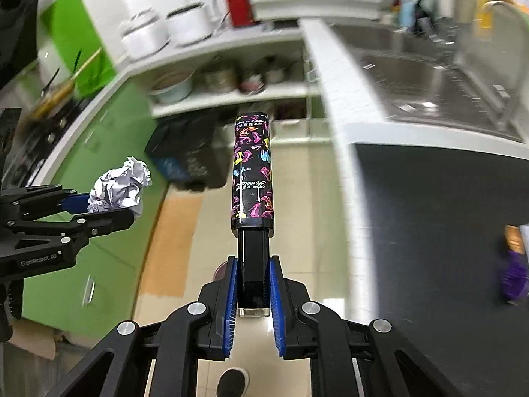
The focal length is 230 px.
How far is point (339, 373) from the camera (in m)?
0.05
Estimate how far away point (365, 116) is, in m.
0.30
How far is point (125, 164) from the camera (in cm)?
16.7
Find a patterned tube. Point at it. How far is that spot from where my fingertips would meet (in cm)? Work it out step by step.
Where the fingertips would meet: pixel (255, 271), depth ≈ 12.9 cm
Patterned tube: pixel (252, 172), depth ≈ 12.8 cm
Ahead = object depth - fingertip depth = 12.8 - 12.9 = -0.1 cm
Right of the fingertips ≈ -0.2 cm
Down from the fingertips ≈ -5.6 cm
Distance = sqrt(ahead^2 + right^2 + down^2) = sqrt((-0.1)^2 + (-0.2)^2 + (-5.6)^2) = 5.6 cm
